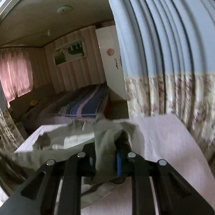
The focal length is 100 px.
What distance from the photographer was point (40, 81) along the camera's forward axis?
2.935 metres

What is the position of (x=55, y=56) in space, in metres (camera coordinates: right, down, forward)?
(-1.915, -1.880, 3.029)

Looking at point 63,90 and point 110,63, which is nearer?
point 110,63

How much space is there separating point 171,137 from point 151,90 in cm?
26.9

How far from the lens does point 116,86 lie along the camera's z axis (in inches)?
105.61

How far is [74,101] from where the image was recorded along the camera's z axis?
1952mm

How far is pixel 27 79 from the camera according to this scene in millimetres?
2332

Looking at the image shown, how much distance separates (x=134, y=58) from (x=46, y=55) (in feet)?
13.093

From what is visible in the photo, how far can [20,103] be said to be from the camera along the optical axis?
6.731 ft

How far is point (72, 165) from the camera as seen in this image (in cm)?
6.4

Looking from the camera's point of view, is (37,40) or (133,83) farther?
(37,40)

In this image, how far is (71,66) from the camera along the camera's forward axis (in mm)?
3153

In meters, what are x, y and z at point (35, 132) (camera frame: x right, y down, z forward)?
(-0.570, 0.199, 0.647)

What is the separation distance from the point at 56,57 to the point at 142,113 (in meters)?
3.714

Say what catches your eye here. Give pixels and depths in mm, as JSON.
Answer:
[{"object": "table", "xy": [163, 140], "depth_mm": 359}]

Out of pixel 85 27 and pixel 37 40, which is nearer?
pixel 37 40

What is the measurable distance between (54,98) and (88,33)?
2320mm

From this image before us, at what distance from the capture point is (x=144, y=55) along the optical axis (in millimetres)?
454
